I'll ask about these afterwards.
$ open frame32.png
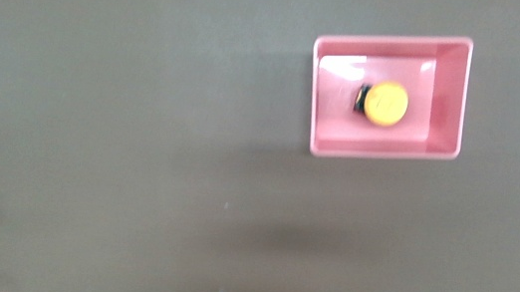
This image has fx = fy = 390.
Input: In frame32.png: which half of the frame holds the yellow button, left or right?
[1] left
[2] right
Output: [2]
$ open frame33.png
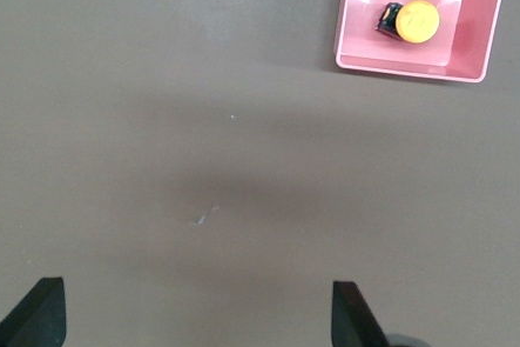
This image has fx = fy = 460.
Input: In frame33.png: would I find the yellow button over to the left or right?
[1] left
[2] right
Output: [2]
